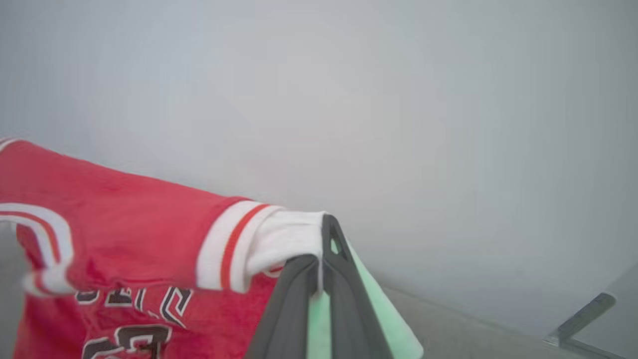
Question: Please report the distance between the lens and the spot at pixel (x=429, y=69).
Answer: 9.7 inches

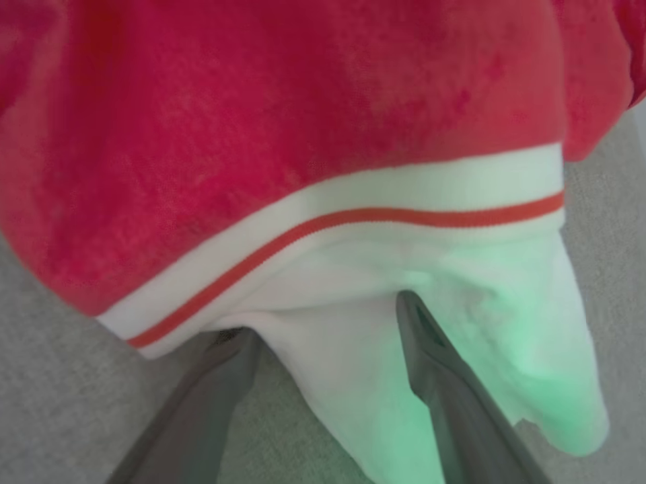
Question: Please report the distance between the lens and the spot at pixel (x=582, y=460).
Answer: 6.5 inches

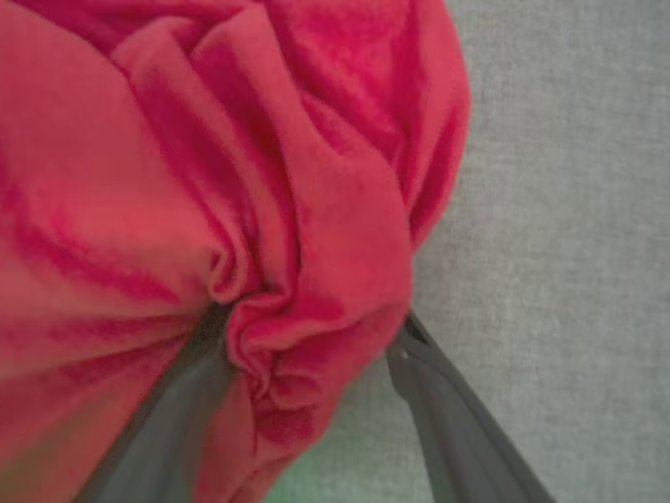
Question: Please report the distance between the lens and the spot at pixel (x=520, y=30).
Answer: 4.8 inches

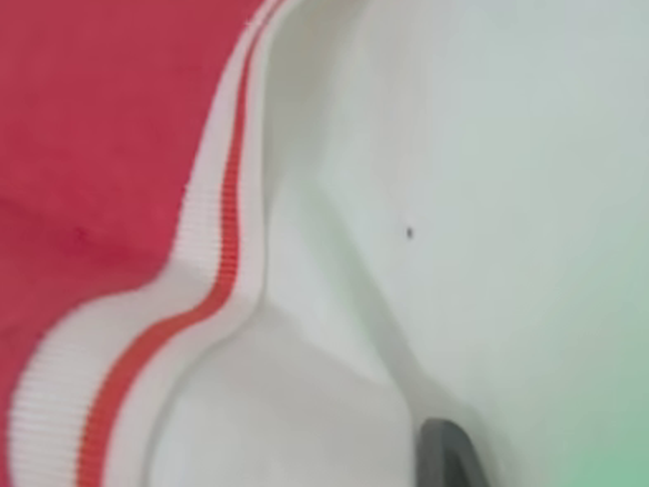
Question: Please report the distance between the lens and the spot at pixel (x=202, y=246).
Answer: 6.2 inches

